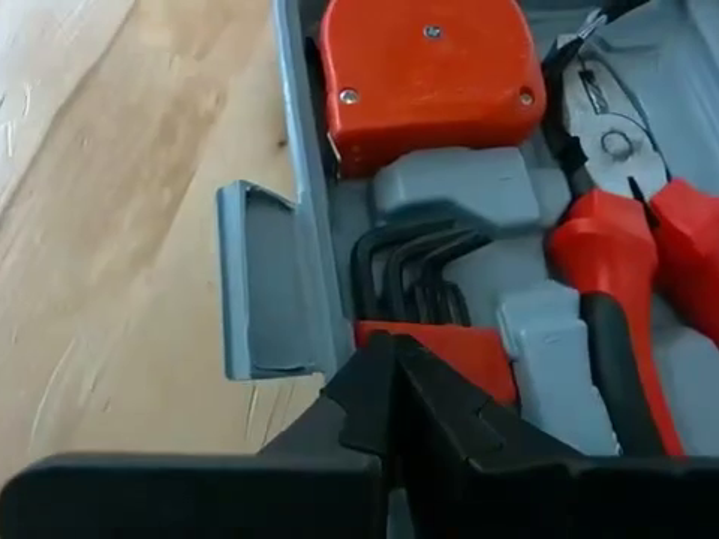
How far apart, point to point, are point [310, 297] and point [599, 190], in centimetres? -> about 8.2 cm
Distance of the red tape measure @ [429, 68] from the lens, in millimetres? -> about 131 mm
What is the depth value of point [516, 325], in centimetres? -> about 11.9 cm
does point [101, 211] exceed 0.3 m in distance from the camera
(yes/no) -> no
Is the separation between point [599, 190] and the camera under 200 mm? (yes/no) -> yes
